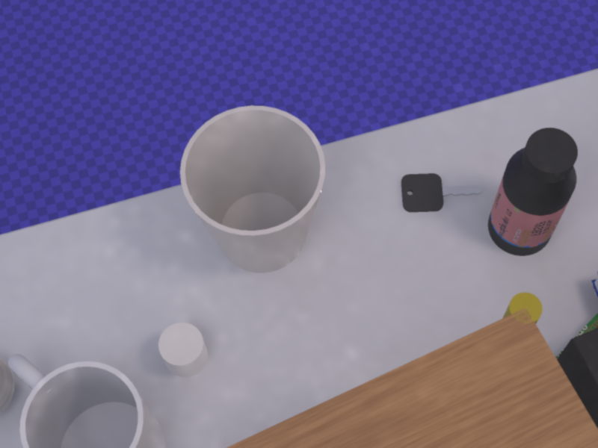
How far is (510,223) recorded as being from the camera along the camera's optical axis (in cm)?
65.9

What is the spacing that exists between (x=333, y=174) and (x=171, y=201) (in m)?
0.113

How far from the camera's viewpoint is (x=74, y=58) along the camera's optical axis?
1.510m

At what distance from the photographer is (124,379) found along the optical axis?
0.581 m

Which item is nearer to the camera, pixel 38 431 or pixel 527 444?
pixel 527 444

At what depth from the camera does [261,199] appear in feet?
2.340

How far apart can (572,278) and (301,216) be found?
0.200 m

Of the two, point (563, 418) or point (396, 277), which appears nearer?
point (563, 418)

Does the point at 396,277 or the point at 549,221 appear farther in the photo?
the point at 396,277

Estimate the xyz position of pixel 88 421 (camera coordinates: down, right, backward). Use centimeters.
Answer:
(12.4, -13.2, -65.4)

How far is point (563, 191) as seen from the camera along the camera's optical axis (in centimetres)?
62.0

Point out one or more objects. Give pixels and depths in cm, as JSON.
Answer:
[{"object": "mug", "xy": [84, 408], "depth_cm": 65.3}, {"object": "cap", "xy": [183, 349], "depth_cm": 64.7}]

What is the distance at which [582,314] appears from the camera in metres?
0.678

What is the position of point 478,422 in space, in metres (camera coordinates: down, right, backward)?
(0.083, 0.075, -0.432)

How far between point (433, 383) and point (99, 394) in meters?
0.272

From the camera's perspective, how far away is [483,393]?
1.435 feet

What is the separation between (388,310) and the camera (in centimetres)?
68.3

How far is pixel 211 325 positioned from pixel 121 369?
65 mm
